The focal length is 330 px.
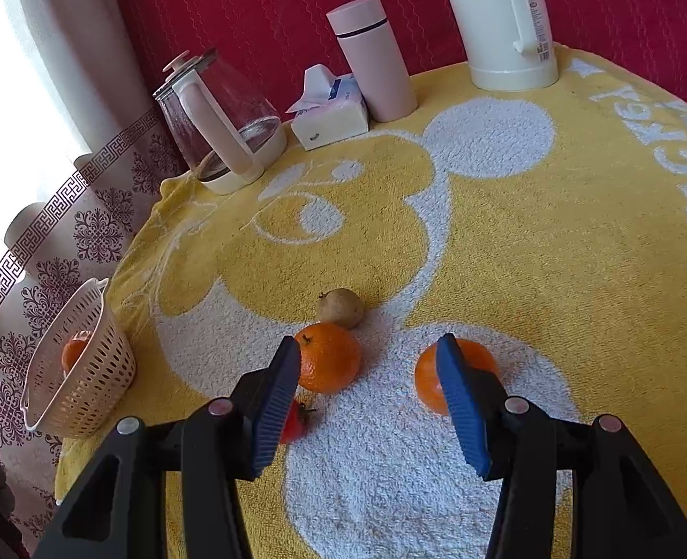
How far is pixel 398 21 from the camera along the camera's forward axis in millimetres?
565

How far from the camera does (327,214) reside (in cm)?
29.0

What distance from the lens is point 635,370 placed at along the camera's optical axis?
0.357 feet

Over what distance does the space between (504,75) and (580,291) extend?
0.303m

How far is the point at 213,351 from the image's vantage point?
24.6cm

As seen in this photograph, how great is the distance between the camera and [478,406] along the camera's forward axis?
7.8 centimetres

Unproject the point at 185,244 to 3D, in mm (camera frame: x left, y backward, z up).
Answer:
(197, -373, 41)

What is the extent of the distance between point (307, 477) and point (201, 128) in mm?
344

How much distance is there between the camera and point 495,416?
0.074 m

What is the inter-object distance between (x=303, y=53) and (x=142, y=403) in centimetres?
76.9

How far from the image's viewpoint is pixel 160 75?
72.8 centimetres

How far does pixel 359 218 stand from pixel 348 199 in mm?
31

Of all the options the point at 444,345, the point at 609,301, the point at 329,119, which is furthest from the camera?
the point at 329,119

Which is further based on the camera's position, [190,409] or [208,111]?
[208,111]

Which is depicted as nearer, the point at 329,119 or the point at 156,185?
the point at 329,119

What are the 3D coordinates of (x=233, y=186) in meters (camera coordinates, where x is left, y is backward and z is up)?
(0.155, -0.426, 0.126)

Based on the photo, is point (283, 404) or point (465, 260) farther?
point (465, 260)

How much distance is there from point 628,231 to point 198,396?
1.059 ft

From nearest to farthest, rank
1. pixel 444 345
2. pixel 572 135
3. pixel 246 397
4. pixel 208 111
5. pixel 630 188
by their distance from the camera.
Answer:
pixel 246 397 → pixel 444 345 → pixel 630 188 → pixel 572 135 → pixel 208 111

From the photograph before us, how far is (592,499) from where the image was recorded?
0.142 feet

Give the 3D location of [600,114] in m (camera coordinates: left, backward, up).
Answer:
(-0.254, -0.221, 0.161)

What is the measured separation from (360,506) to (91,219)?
0.731 metres

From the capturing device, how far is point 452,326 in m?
0.176
